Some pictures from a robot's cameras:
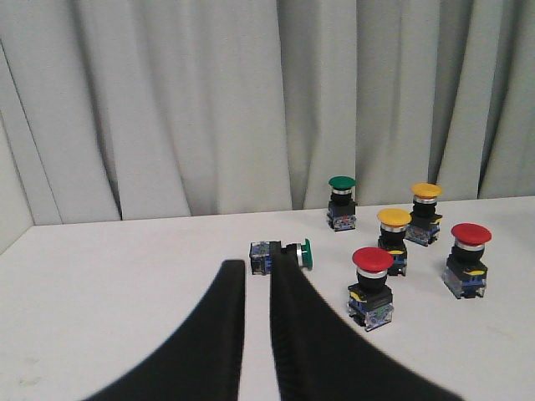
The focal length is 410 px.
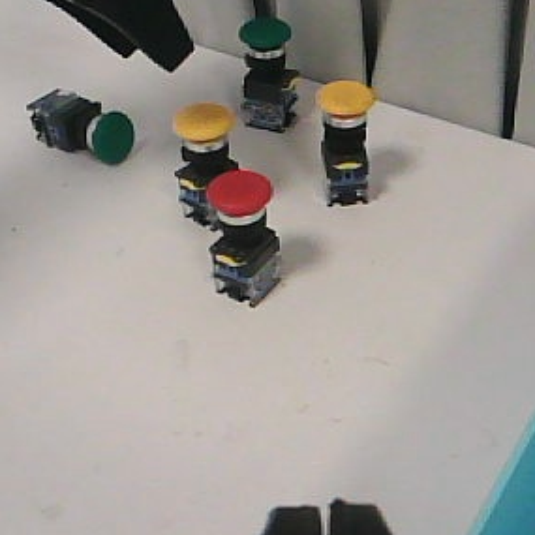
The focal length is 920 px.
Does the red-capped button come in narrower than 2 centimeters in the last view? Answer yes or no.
no
